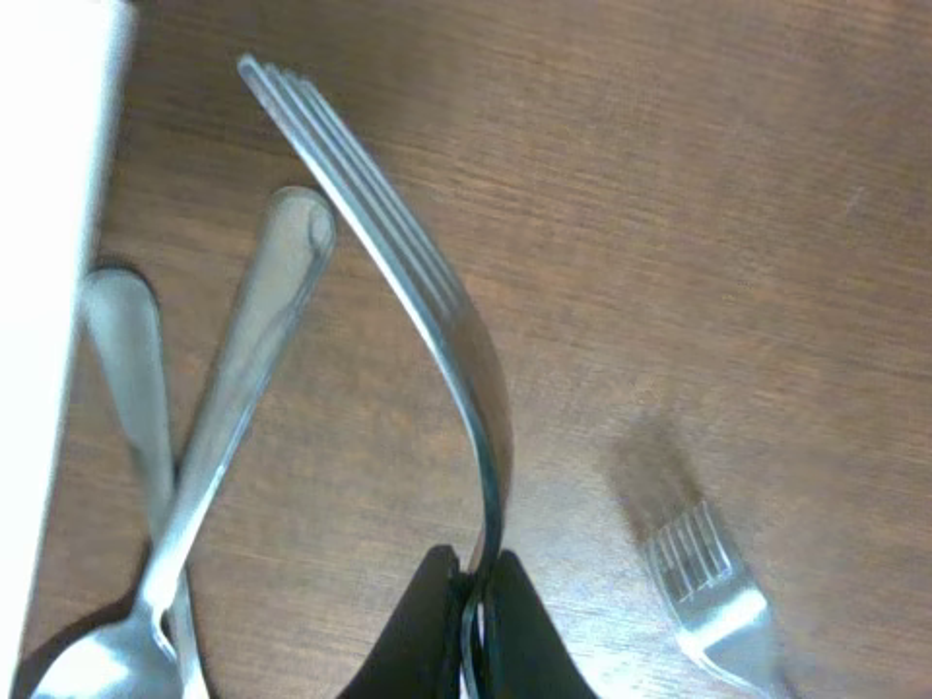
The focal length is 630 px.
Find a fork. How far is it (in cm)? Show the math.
Location: (699, 573)
Opposite edges: (676, 640), (761, 592)
Apparent span = sqrt((761 - 676)^2 + (640 - 592)^2) = 98 px
Physical span: about 2.9 cm
Depth = focal length * physical span / apparent span = 630 * 2.9 / 98 = 18.6 cm
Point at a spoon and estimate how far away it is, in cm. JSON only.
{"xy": [117, 663], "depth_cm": 17.2}
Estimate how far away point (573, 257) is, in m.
0.174
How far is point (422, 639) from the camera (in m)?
0.065
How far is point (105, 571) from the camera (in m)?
0.173
